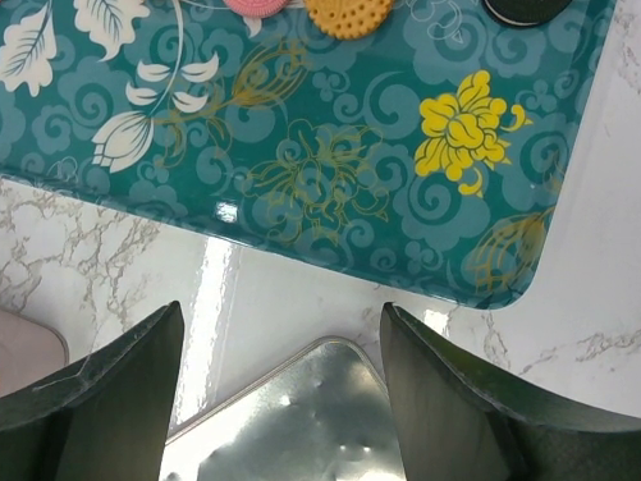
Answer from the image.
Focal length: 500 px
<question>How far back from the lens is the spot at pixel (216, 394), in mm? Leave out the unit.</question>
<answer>286</answer>
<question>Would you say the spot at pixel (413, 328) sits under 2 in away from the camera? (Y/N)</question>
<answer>N.</answer>
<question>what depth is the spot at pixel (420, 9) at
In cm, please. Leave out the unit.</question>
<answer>27</answer>
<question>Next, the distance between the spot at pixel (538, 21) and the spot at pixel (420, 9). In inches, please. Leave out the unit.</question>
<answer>2</answer>
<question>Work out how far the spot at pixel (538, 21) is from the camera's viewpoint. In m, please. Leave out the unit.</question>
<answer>0.26</answer>
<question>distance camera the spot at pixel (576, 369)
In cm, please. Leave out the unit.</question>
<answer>27</answer>
